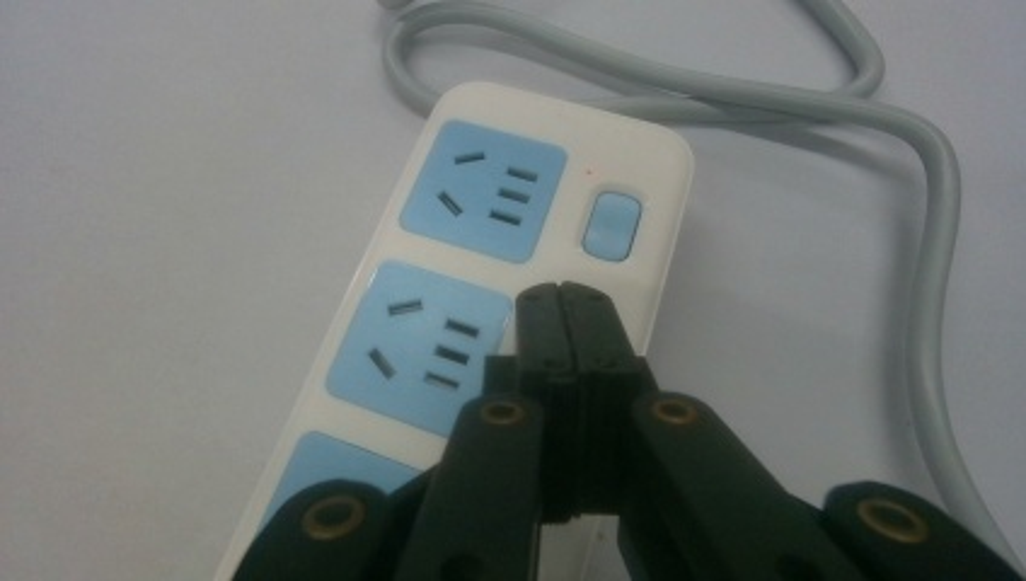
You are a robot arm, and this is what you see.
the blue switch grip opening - 0.011 m
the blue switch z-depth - 0.125 m
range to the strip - 0.123 m
